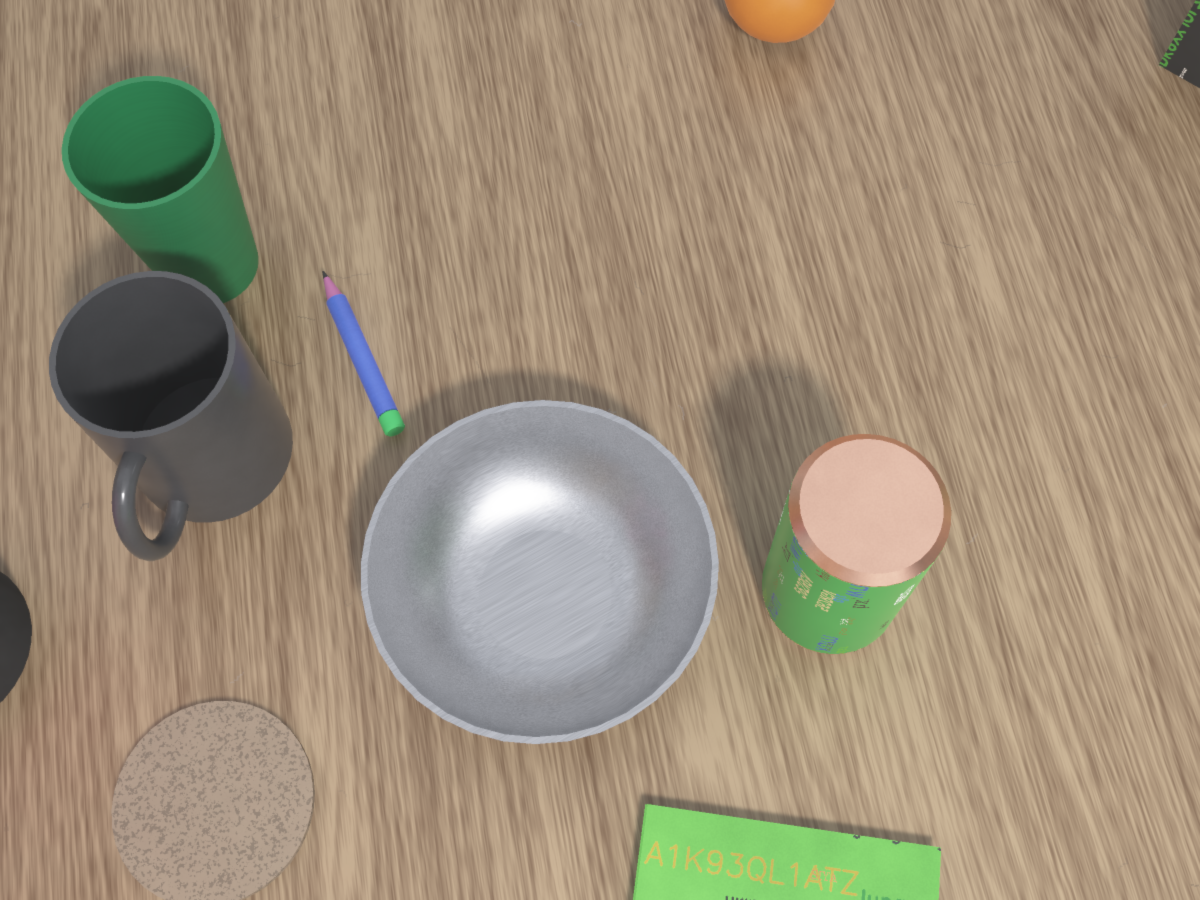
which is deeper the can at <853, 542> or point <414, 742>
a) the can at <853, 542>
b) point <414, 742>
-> b)
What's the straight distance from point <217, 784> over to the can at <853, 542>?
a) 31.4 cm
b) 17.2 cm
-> a)
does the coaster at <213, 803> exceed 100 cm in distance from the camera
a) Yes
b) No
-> b)
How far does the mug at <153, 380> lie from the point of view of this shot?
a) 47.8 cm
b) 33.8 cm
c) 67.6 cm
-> c)
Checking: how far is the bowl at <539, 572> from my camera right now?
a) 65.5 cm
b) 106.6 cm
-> a)
